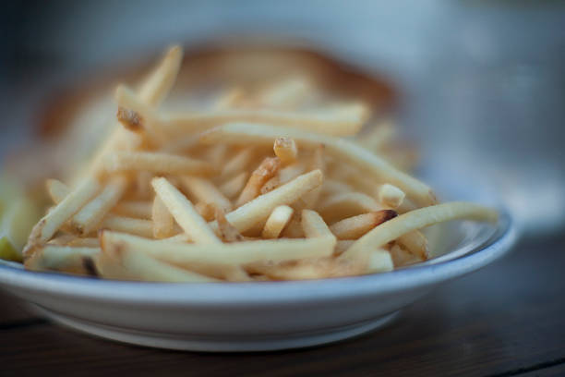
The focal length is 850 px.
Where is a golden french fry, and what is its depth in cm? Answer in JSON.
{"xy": [219, 249], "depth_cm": 26.7}
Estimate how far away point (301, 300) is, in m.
0.25
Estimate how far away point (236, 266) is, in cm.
26.8
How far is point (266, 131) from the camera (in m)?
0.33
